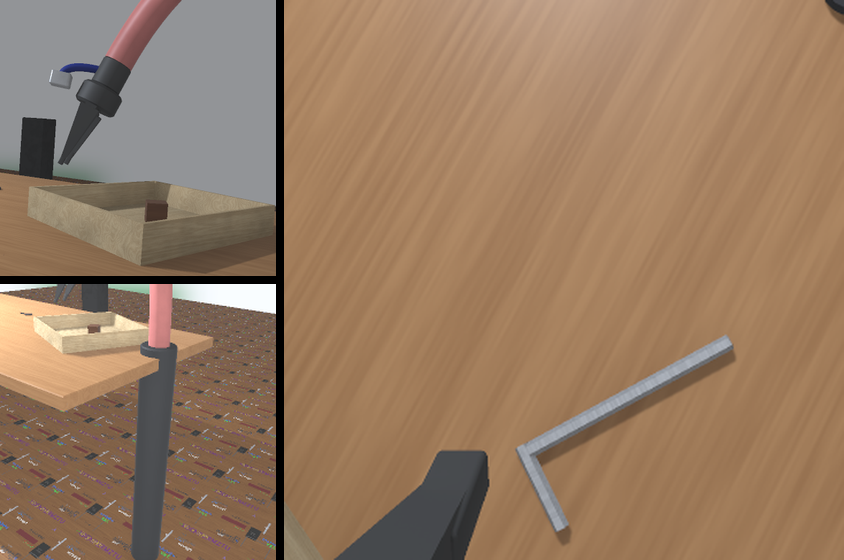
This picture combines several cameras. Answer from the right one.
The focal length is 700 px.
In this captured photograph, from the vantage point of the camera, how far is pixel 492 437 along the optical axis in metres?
0.190

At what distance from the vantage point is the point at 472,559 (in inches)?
7.34

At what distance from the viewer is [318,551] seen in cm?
19.4

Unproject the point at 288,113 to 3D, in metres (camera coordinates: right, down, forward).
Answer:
(-0.081, -0.049, 0.215)

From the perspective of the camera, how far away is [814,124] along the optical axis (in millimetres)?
187

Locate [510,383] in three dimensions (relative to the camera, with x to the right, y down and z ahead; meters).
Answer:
(-0.014, 0.028, 0.192)

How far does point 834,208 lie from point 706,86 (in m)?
0.049

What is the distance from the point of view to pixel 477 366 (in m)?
0.194

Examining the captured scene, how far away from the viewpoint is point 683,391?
0.600ft

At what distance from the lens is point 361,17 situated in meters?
0.216

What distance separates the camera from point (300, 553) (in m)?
0.188

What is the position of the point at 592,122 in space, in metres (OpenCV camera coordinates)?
(0.008, -0.045, 0.198)

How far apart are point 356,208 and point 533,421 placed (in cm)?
8.0

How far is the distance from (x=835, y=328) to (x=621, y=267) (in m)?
0.060

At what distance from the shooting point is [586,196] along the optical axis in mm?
195
